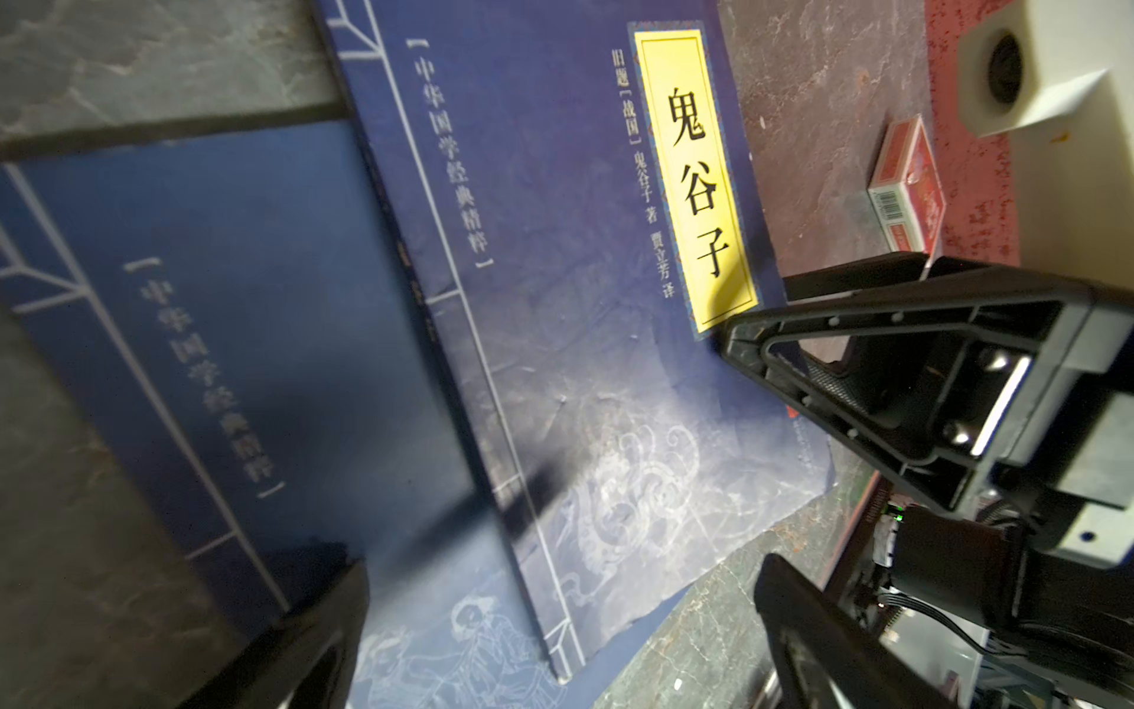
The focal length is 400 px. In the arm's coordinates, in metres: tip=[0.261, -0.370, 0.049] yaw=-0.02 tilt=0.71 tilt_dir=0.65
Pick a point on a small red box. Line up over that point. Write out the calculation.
Small red box: at (907, 195)
Going straight down, the gripper lands at: (511, 539)
Offset right in the image: about 0.300 m
Offset up in the image: about 0.142 m
Image right, in the arm's axes = (cos(yaw), sin(yaw)) = (cos(-0.02), sin(-0.02)) = (1.000, -0.020)
Image up, in the arm's axes = (-sin(yaw), cos(yaw)) = (0.020, 1.000)
Move = offset right * image right + offset up * image up = 0.300 * (1.000, -0.020) + 0.142 * (0.020, 1.000) = (0.303, 0.136) m
Goal = tip + move = (0.261, -0.370) + (0.303, 0.136) = (0.564, -0.234) m
Distance to move = sqrt(0.303^2 + 0.136^2) = 0.332 m
Lined up before moving (within 0.02 m)? 0.332 >= 0.02, so no
